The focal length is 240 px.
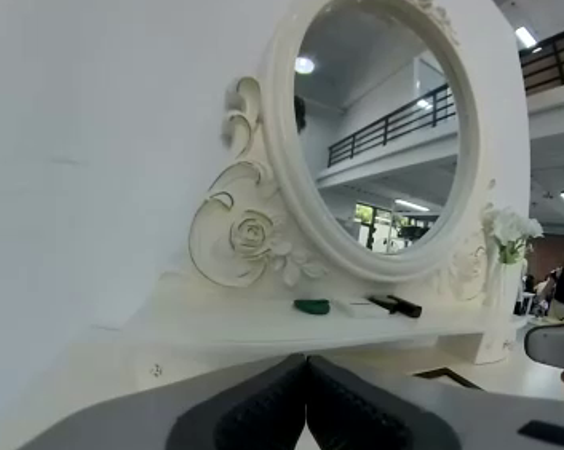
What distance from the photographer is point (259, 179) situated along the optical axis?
34.2 centimetres

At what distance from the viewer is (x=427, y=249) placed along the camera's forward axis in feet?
1.403

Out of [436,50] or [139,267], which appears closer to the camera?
[139,267]

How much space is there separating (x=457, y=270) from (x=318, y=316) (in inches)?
14.54

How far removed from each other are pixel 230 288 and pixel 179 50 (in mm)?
383

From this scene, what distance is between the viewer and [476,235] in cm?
46.7

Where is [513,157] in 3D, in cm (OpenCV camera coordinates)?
(66.9, -21.0, 51.5)

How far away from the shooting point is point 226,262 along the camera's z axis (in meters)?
0.333

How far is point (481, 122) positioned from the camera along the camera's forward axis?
45.3cm

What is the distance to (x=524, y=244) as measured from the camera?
454 millimetres

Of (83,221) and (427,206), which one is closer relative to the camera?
(83,221)

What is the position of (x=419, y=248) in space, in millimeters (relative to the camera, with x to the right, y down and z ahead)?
(277, 45, 440)

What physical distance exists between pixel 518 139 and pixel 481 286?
48.8 centimetres

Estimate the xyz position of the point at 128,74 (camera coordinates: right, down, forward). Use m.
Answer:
(-0.244, -0.238, 0.317)

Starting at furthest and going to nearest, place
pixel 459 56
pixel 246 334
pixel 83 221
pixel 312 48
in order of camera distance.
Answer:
pixel 459 56 > pixel 312 48 > pixel 83 221 > pixel 246 334

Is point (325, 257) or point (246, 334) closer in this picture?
point (246, 334)

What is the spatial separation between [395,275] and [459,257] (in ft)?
0.664

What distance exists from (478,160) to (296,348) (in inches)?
22.42

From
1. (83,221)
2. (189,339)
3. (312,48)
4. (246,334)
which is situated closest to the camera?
(189,339)

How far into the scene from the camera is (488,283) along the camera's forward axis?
1.608ft

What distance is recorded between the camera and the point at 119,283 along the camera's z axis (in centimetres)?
32.1

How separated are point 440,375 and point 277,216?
1.192 feet

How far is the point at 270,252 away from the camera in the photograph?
35.1 cm
